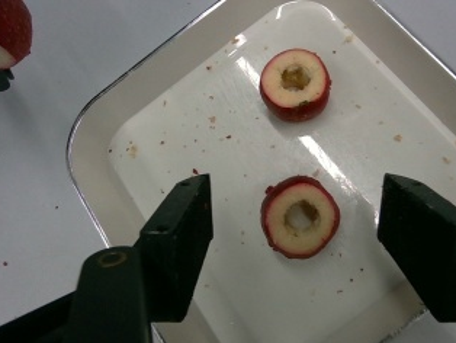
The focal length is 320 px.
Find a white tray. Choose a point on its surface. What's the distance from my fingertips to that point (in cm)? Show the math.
Where the fingertips would meet: pixel (293, 192), depth ≈ 11.2 cm
White tray: pixel (179, 122), depth ≈ 15.2 cm
Ahead = object depth − fingertip depth = 15.2 − 11.2 = 4.0 cm
Right of the fingertips ≈ -5.2 cm
Down from the fingertips ≈ -3.1 cm
Straight-line distance = √(ahead² + right² + down²) = √(4.0² + (-5.2)² + (-3.1)²) = 7.3 cm
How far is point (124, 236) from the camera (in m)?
0.14
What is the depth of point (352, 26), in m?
0.15
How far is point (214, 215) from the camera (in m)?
0.14
